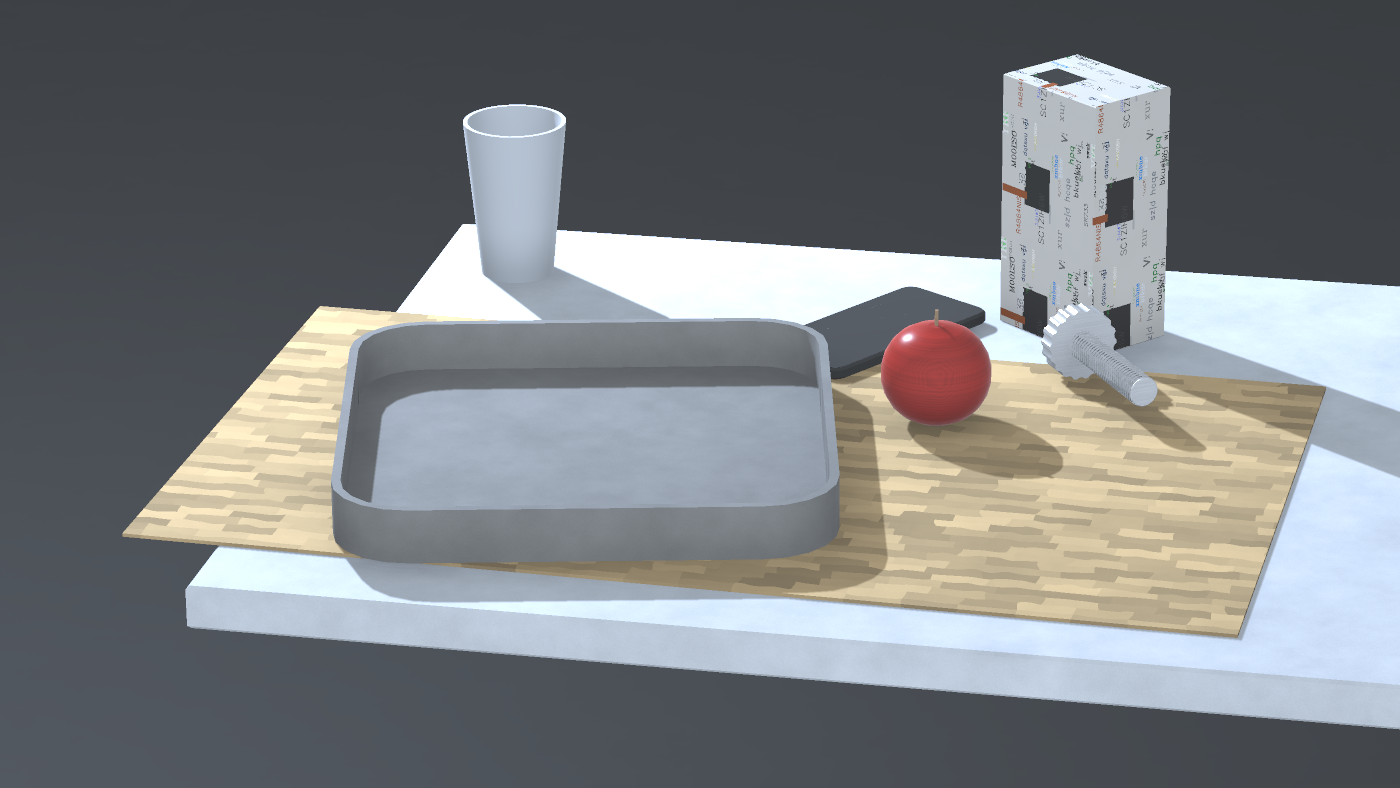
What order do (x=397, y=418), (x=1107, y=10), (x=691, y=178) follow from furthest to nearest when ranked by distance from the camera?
(x=1107, y=10) → (x=691, y=178) → (x=397, y=418)

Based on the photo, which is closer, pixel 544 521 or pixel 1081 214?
pixel 544 521

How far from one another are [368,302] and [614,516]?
2436mm

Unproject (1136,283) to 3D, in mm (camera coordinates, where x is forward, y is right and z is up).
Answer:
(3472, 288, 73)

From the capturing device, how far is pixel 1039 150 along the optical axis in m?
3.457

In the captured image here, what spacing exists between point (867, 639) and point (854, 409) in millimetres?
353

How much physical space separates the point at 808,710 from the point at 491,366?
4.017 feet

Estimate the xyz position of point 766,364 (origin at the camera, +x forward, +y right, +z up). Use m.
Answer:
(3.443, 0.044, 0.019)

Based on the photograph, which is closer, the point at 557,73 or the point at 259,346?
the point at 259,346

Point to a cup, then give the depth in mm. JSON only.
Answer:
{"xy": [515, 188], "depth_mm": 3574}

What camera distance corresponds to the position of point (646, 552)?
3155mm

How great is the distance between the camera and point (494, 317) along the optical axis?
3546 mm

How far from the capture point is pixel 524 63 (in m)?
6.307

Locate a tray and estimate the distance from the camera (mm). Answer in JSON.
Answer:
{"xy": [586, 441], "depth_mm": 3325}

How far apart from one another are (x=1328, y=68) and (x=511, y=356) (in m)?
2.978

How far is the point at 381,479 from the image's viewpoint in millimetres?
3270

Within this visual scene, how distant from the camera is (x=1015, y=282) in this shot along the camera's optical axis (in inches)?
138.16

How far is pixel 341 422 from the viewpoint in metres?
3.274

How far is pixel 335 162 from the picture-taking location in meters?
5.976
